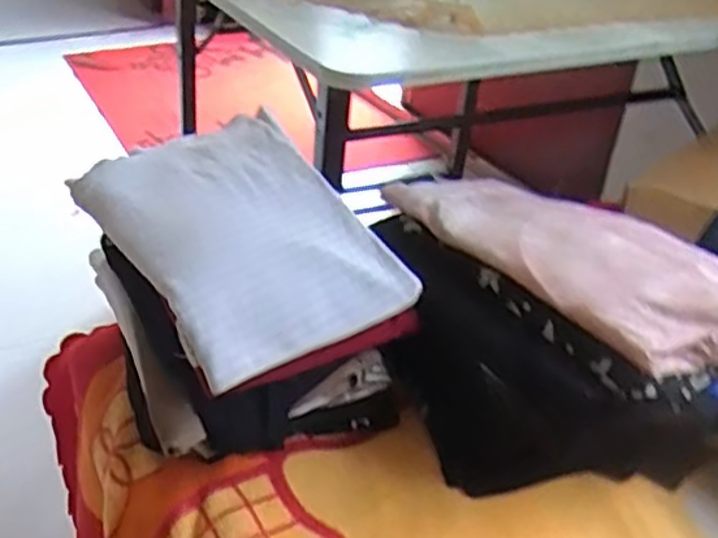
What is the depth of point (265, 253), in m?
0.601
